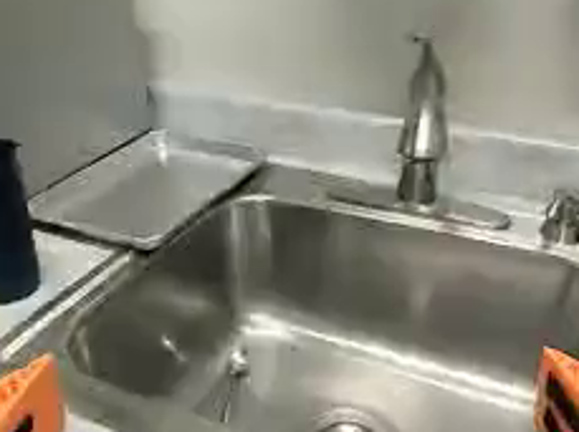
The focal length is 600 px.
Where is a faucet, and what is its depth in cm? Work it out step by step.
Pixel: (423, 127)
Opposite edges: (418, 208), (428, 39)
Span in pixels = √((428 − 418)² + (208 − 39)²) = 169 px
Real span ≈ 21.4 cm
Depth = focal length × real span ÷ span in pixels = 600 × 21.4 ÷ 169 = 76.0 cm
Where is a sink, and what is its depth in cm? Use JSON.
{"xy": [335, 334], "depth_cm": 87.9}
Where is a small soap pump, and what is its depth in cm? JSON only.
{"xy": [567, 218], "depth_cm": 74.0}
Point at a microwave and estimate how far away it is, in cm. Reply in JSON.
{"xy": [21, 69], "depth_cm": 76.1}
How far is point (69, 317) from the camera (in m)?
0.65
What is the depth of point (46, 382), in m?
0.18
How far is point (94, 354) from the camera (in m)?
0.66
